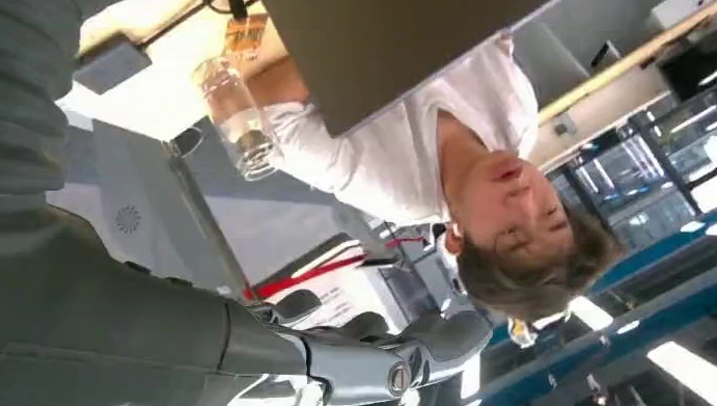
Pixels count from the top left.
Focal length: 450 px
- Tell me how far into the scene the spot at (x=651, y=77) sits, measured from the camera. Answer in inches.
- It's roughly 102.8 inches from the lens.
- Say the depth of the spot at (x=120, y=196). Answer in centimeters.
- About 149.0 centimeters.
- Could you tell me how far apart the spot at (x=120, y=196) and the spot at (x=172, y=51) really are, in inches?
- It comes to 45.0 inches.
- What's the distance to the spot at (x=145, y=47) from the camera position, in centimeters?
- Approximately 47.9 centimeters.
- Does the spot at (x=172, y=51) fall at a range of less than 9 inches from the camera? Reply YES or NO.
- NO
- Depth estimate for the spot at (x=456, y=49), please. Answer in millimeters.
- I'd say 287 millimeters.
